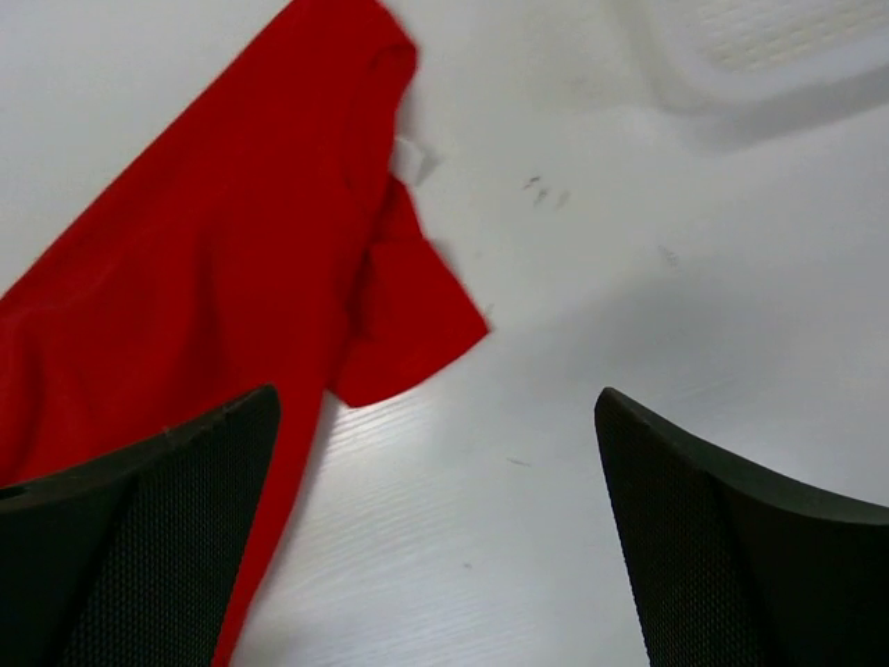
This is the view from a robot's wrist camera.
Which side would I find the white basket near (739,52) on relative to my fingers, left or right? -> right
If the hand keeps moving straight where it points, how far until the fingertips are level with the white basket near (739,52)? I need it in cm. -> approx. 27.9 cm
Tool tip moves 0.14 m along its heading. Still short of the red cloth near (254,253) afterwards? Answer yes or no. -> yes
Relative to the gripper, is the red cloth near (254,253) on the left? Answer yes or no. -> yes
